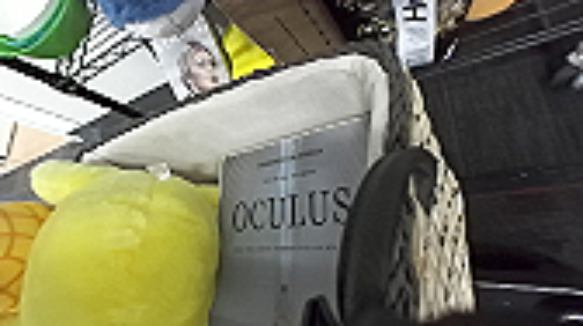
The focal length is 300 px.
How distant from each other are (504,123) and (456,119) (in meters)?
0.10

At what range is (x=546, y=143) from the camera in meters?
0.65

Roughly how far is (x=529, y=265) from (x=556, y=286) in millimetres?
51

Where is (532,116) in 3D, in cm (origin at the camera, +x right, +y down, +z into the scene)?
(55.5, -11.1, 66.9)

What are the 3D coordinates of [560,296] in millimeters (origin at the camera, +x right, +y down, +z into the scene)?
(522, 247, 565)

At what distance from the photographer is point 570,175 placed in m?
0.61

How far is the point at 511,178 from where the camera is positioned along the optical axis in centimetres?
66.1

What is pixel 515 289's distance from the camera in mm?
606

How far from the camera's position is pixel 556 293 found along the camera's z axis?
0.57 meters

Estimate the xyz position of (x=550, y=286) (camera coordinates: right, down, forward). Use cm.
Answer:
(51.6, 23.3, 58.0)

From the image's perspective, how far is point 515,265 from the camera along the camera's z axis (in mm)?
624

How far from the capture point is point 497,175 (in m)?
0.68

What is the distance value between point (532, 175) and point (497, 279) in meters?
0.23

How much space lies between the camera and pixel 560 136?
25.04 inches

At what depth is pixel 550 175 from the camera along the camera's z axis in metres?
0.63
